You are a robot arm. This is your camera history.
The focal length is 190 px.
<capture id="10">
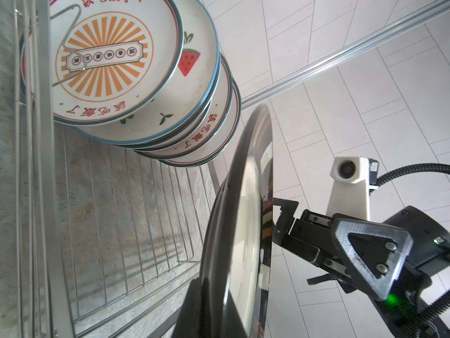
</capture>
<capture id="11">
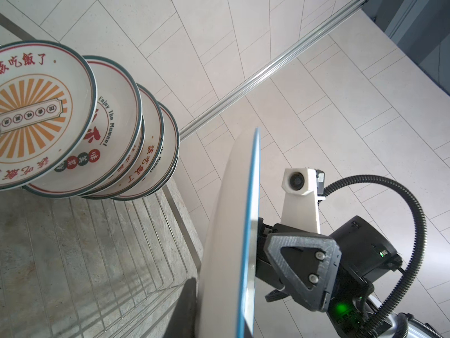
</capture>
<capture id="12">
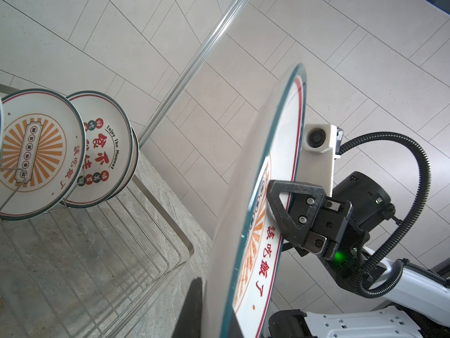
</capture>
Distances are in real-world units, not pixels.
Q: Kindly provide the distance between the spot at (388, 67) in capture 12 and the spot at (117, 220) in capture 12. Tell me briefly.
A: About 0.880 meters.
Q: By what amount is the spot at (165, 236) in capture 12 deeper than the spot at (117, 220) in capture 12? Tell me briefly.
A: 0.076 meters more distance.
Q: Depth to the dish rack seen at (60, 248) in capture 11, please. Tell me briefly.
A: The depth is 0.241 meters.
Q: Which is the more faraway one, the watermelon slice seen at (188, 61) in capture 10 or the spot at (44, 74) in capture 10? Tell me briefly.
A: the watermelon slice seen at (188, 61) in capture 10
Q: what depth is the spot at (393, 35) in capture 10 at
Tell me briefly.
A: Its depth is about 0.734 meters.
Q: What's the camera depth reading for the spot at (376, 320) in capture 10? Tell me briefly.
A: Roughly 0.606 meters.
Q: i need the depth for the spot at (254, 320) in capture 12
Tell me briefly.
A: About 0.170 meters from the camera.
